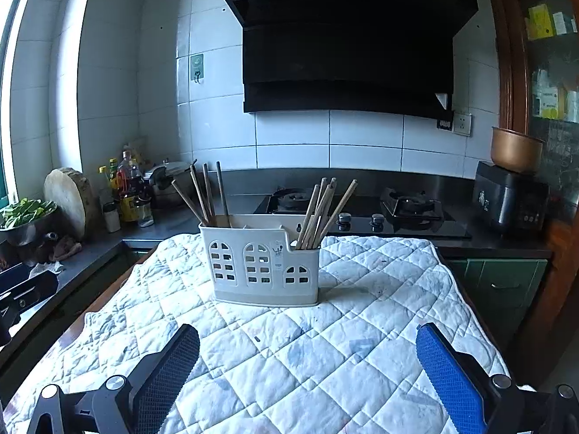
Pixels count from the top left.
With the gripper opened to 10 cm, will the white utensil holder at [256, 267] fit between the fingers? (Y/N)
N

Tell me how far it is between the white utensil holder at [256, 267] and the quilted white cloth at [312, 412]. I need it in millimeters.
Approximately 234 mm.

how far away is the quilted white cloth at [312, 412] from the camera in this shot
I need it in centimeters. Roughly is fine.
Looks like 27 cm.

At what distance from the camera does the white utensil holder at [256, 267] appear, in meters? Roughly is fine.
0.42 m from the camera.

